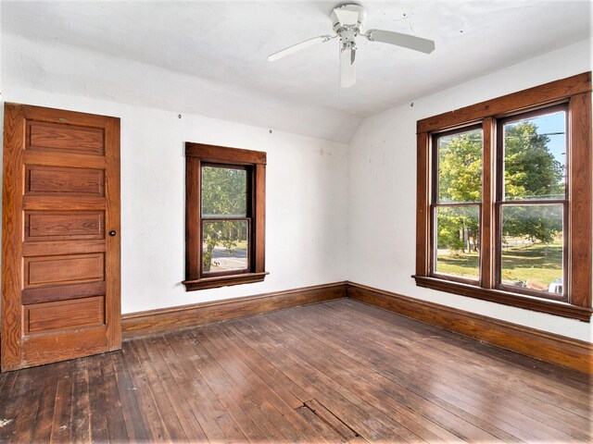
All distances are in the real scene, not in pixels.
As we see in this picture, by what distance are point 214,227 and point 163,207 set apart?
68 cm

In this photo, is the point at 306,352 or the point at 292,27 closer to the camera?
the point at 292,27

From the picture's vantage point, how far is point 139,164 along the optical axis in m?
3.42

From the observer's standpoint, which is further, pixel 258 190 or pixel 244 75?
pixel 258 190

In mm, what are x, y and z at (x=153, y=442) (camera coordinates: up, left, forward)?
(-1280, 829, 1838)

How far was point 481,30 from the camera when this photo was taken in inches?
98.6

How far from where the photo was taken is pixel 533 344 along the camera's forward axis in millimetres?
2916

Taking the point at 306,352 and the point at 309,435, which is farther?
the point at 306,352

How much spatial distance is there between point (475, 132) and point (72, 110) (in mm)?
4170

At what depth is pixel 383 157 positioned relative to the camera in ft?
14.7

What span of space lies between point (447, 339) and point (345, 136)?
3.13m

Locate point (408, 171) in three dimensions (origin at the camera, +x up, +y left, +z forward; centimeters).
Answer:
(66, -146, 415)

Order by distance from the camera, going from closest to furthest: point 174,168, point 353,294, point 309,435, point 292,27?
1. point 309,435
2. point 292,27
3. point 174,168
4. point 353,294

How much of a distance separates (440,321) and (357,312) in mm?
1056

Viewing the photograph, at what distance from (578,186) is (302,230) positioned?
10.1 feet

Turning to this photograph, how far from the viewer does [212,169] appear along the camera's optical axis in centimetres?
401

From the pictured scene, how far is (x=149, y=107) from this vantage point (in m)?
3.46

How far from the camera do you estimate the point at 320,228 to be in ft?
16.0

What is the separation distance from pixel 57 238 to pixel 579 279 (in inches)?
181

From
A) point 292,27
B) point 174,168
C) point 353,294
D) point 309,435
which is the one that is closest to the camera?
point 309,435

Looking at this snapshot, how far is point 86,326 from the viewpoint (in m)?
2.99

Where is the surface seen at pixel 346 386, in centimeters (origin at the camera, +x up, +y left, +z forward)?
(-127, -39, 244)

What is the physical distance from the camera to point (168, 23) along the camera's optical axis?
2.40 meters
